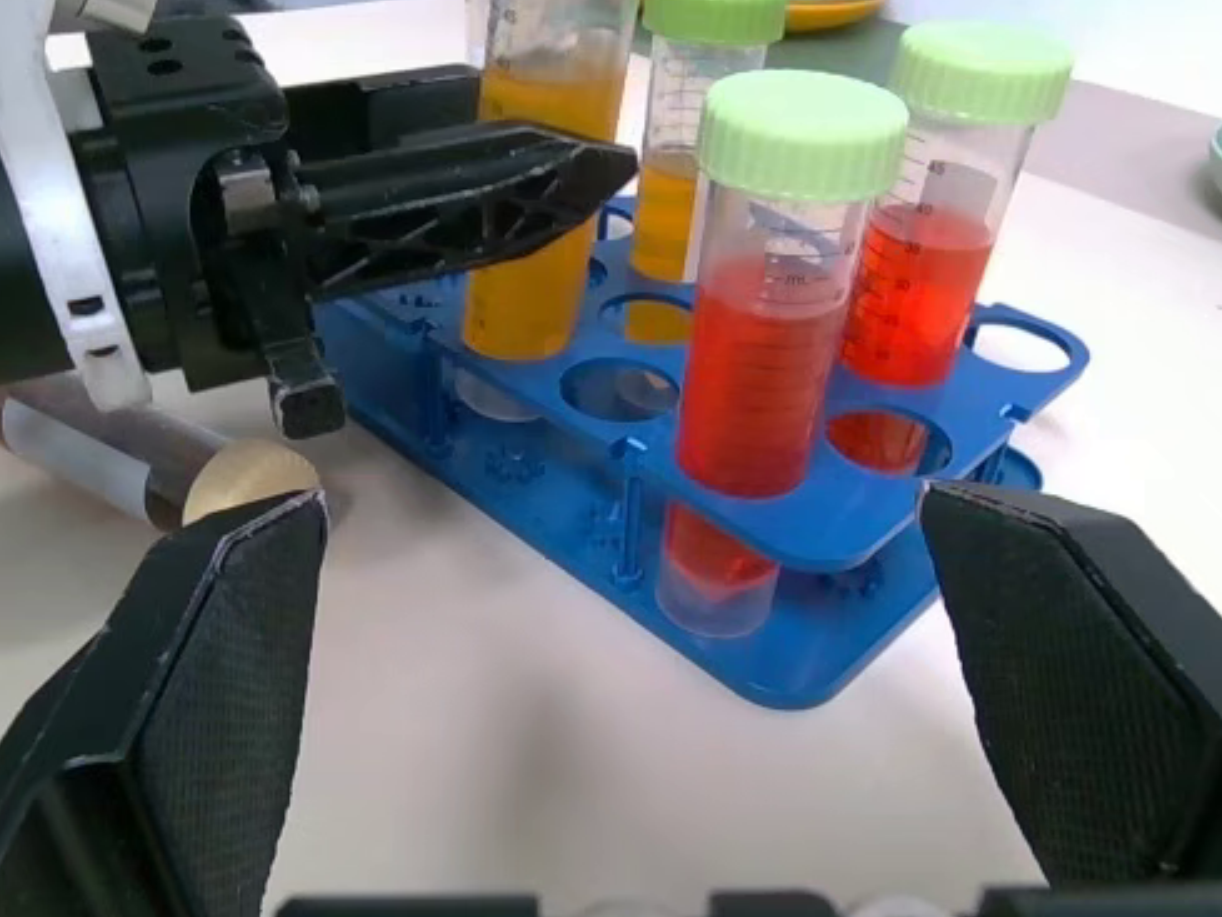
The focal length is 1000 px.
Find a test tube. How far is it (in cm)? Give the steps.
Location: (980, 83)
Edges: (893, 383), (996, 25)
Span in the image = √((996 − 893)² + (383 − 25)²) = 373 px
True span ≈ 7.6 cm
Depth = focal length × true span ÷ span in the image = 1000 × 7.6 ÷ 373 = 20.4 cm
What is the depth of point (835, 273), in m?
0.17
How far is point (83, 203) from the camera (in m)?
0.16
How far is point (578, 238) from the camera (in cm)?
22.1
